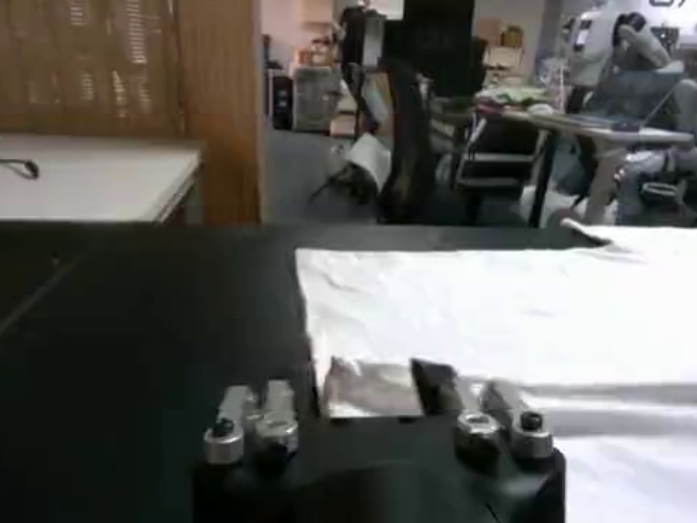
Need to know the nearer one: the spot at (x=689, y=437) or the spot at (x=4, y=37).
=> the spot at (x=689, y=437)
What's the depth of the spot at (x=166, y=333) in this frame?
=> roughly 348 millimetres
How far from the camera would you say the spot at (x=442, y=333) is?
=> roughly 360 millimetres
Tell me whether the spot at (x=560, y=176) is closer to the camera than the spot at (x=669, y=164).
=> no
What's the distance between the spot at (x=4, y=37) and the spot at (x=442, y=333)?
=> roughly 1274 millimetres
